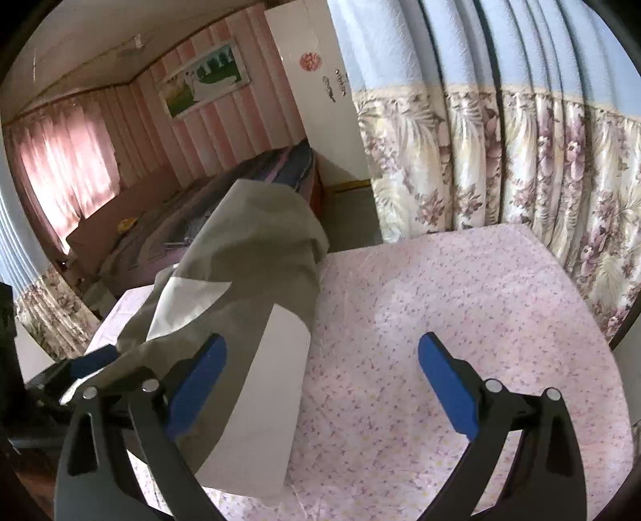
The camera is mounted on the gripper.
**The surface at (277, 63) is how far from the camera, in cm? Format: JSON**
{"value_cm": 212.0}

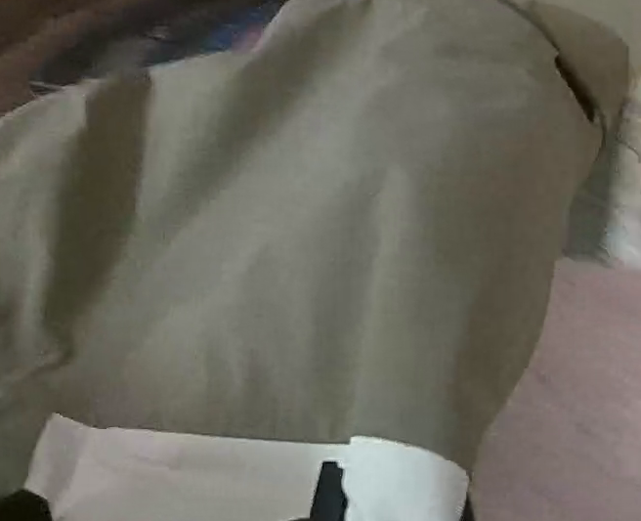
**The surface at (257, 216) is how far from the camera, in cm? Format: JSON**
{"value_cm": 18.5}

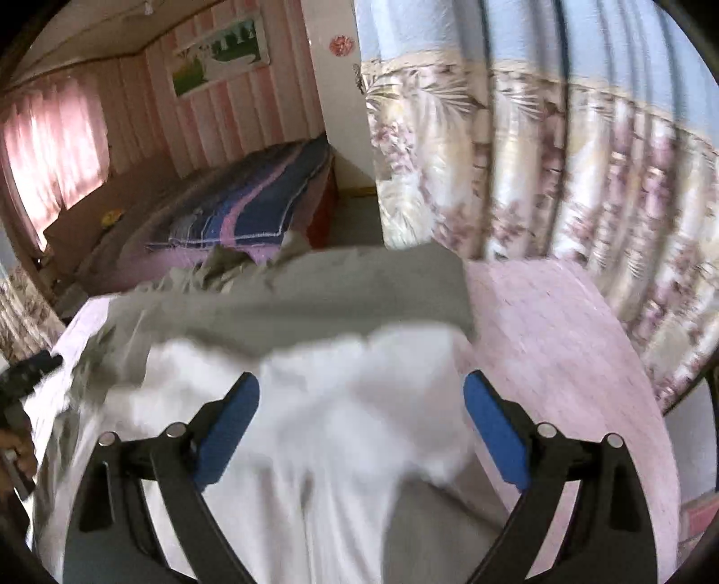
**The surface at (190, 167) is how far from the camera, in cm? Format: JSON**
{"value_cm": 271.4}

